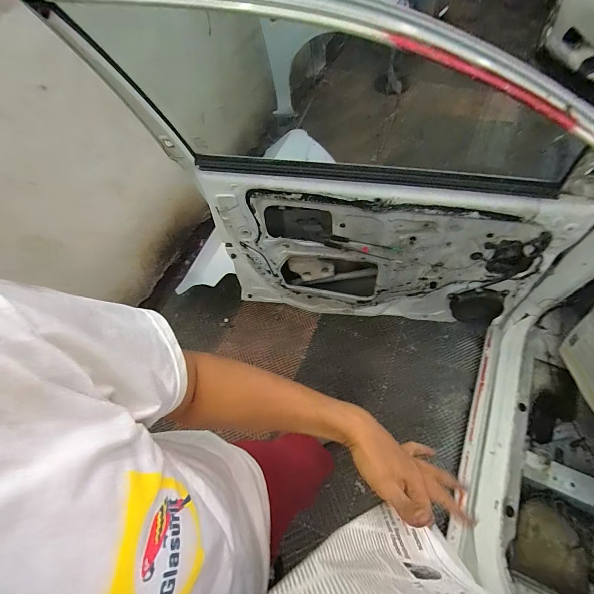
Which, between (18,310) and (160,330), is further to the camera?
(160,330)

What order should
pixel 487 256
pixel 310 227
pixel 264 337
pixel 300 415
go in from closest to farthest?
1. pixel 300 415
2. pixel 487 256
3. pixel 310 227
4. pixel 264 337

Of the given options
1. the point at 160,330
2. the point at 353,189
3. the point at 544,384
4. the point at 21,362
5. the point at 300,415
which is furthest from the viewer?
the point at 544,384

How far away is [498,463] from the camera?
99.5cm

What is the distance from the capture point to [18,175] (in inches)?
41.56

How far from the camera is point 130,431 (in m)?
0.237

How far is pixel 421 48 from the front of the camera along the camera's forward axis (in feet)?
1.454

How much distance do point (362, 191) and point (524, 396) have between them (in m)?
0.910

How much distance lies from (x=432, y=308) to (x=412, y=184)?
1.831ft

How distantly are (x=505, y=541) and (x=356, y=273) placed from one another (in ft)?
2.975

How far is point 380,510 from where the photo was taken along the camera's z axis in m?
0.374

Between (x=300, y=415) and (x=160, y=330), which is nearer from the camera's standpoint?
(x=160, y=330)

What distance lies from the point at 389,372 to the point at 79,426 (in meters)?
1.435

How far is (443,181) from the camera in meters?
0.751

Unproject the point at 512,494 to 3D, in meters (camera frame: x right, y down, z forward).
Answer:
(0.643, 0.584, 0.943)

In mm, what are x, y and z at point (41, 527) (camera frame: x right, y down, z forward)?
(-127, 116, 176)

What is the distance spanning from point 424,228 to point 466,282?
10.91 inches

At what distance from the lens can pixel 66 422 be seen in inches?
8.17

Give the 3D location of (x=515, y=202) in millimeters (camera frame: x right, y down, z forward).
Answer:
(533, -232, 752)

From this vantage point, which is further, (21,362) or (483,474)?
(483,474)

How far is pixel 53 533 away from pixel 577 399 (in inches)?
60.13

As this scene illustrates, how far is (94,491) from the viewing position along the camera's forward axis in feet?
0.653

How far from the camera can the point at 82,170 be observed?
47.50 inches
